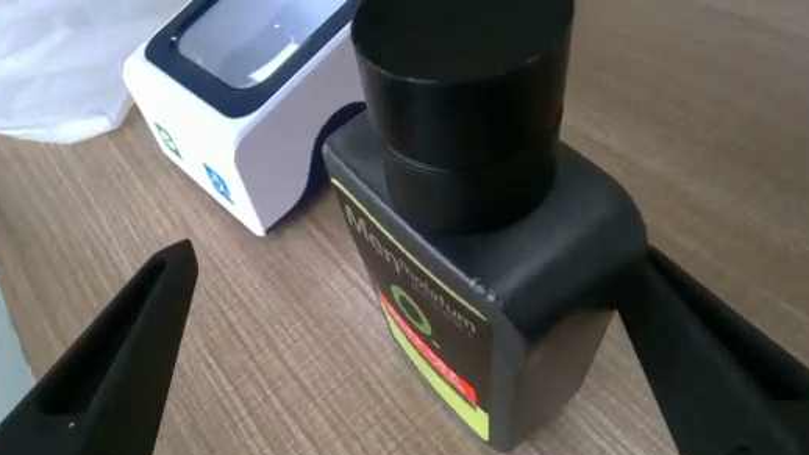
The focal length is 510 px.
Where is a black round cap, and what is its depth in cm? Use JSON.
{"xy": [461, 57], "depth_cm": 6.6}
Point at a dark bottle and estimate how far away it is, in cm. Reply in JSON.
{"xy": [500, 235], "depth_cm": 9.1}
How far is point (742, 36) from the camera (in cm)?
23.1
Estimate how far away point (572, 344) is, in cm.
10.8
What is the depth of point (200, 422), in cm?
19.3
